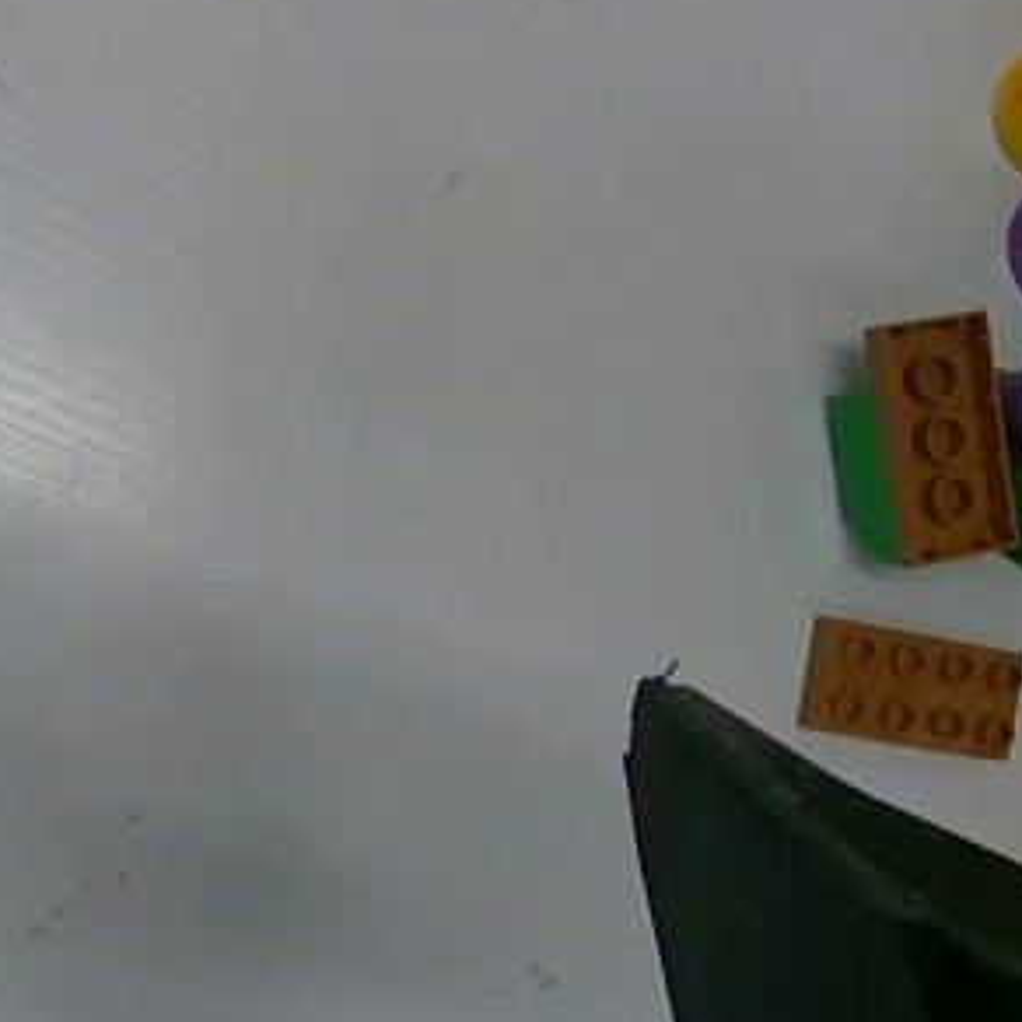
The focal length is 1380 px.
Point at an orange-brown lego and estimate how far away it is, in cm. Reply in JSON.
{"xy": [880, 684], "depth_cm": 37.9}
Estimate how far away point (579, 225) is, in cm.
36.4
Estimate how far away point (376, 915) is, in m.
0.356
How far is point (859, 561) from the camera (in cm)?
38.4
